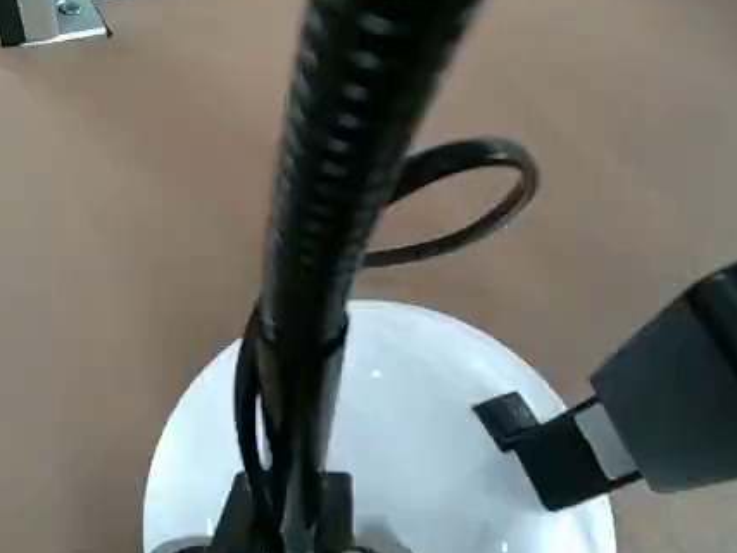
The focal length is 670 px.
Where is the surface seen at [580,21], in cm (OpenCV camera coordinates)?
(12.7, -15.2, 41.0)

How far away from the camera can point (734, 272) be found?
116mm

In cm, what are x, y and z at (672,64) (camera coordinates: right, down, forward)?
(17.8, -12.4, 40.4)

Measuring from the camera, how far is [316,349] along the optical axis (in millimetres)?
81

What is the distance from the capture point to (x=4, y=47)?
0.291 metres

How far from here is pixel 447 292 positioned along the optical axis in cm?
26.8

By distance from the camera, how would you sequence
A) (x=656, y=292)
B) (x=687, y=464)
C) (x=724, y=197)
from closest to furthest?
(x=687, y=464) < (x=656, y=292) < (x=724, y=197)

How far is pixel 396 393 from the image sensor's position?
0.708 feet

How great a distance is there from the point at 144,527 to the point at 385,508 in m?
0.069

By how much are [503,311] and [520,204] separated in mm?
55

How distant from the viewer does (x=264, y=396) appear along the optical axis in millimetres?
93

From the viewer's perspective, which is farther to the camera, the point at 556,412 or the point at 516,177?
the point at 516,177

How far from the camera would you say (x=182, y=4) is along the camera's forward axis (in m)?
0.337

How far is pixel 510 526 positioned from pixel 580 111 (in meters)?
0.237

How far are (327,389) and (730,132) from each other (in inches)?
14.25

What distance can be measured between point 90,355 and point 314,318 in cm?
17.0

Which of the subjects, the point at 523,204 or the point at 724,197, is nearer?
the point at 523,204

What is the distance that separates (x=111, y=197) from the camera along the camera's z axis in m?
0.258

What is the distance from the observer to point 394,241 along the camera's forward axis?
0.911 ft

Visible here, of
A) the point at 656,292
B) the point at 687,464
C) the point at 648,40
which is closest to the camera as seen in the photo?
the point at 687,464

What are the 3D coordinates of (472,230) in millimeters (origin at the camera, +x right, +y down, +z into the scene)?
(43, -19, 282)

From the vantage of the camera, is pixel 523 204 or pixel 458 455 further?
pixel 523 204

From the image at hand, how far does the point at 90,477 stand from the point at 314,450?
0.124 metres
